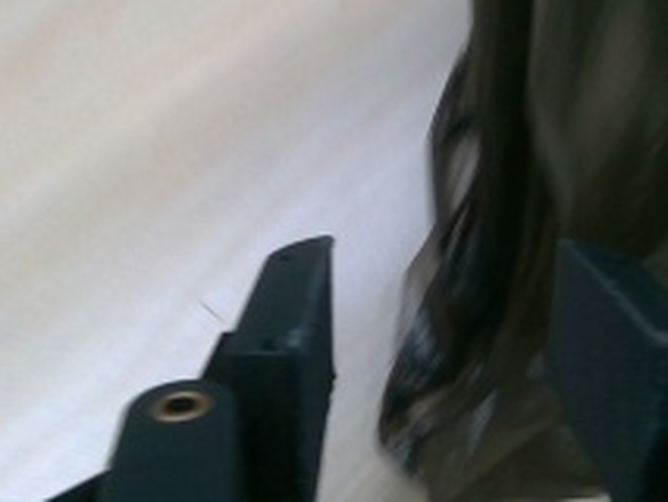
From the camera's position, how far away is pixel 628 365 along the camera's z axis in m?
0.077

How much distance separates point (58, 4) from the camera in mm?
285

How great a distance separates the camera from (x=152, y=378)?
0.199 metres

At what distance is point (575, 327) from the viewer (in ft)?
0.302

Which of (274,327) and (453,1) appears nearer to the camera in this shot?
(274,327)

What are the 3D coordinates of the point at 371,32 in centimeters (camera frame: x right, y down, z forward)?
(1.5, -8.4, 26.3)

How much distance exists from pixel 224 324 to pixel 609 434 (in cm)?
14.1

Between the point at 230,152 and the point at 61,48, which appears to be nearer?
the point at 230,152

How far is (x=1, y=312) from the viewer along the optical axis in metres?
0.215

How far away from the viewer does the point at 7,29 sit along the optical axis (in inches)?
10.99

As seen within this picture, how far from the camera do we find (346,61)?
10.09 inches

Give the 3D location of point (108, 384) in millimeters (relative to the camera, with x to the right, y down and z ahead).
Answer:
(-64, 38, 199)

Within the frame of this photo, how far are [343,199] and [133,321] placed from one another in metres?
0.075

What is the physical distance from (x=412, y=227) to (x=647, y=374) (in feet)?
0.479

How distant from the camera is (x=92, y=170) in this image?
0.239 meters

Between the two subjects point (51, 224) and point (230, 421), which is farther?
point (51, 224)

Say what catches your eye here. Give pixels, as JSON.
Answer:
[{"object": "bag", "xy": [475, 327]}]

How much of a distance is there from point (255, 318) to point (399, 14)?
0.213m
